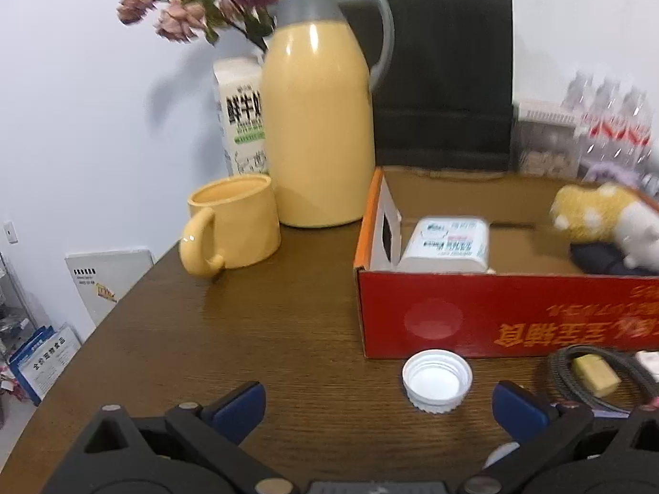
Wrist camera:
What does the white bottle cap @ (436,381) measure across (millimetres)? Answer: About 41 mm across.
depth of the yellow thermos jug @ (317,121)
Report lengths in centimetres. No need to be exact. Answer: That's 35 cm.
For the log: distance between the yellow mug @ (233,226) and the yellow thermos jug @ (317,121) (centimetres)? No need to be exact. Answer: 14 cm
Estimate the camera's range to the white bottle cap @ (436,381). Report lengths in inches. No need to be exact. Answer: Its depth is about 8 in.
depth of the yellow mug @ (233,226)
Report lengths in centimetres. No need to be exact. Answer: The depth is 32 cm.
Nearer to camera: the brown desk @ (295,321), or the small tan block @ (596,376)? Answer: The small tan block is the nearer one.
